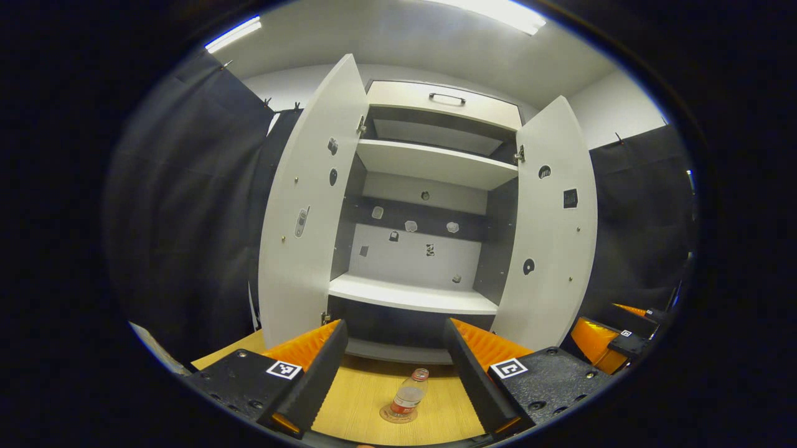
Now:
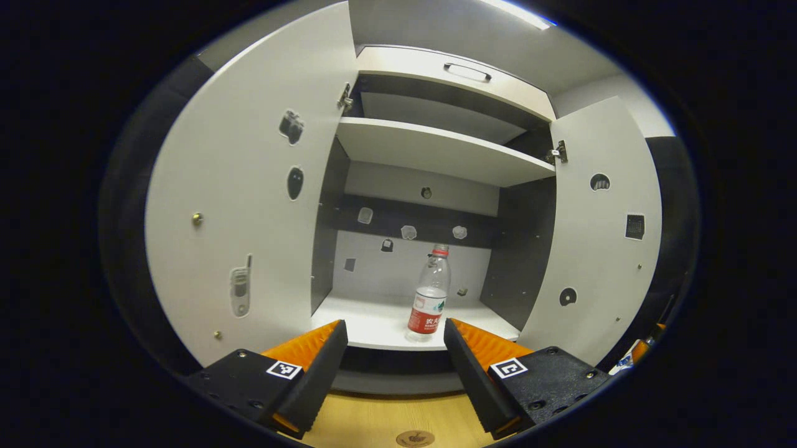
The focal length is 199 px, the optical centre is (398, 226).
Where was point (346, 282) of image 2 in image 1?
[360, 265]
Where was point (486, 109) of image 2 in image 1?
[466, 128]
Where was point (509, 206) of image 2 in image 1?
[493, 205]
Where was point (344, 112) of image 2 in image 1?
[361, 136]
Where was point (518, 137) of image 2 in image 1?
[499, 148]
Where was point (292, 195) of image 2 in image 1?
[331, 183]
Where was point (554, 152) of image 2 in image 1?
[517, 155]
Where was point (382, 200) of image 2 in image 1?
[391, 201]
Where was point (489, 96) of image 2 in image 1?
[463, 117]
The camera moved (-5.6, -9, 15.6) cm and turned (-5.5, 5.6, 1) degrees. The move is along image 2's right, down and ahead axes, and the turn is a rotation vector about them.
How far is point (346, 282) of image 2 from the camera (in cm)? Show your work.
Same point in image 1: (360, 265)
Lens distortion: too large to triangulate
Estimated depth ≈ 55.5 cm
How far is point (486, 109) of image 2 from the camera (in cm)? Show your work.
Same point in image 1: (466, 128)
Lens distortion: too large to triangulate
Estimated depth ≈ 37.6 cm
